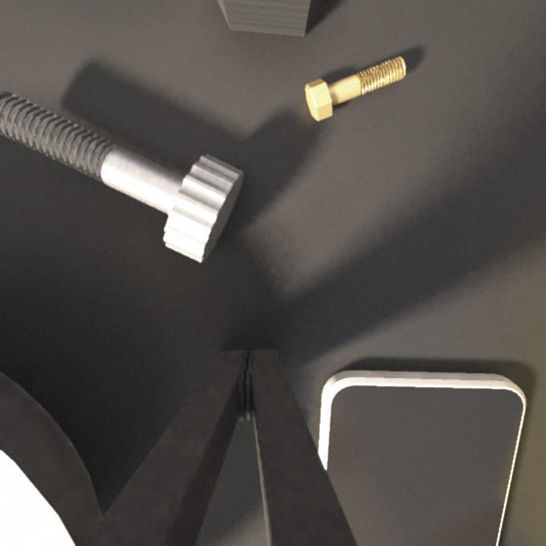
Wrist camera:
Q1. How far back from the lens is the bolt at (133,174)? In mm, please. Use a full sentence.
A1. In this image, the depth of the bolt at (133,174) is roughly 90 mm.

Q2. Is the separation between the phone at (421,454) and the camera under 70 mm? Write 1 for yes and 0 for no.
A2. 0

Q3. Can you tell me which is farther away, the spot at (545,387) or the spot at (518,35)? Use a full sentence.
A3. Looking at the spot at (545,387) and the spot at (518,35), the one further back is the spot at (545,387).

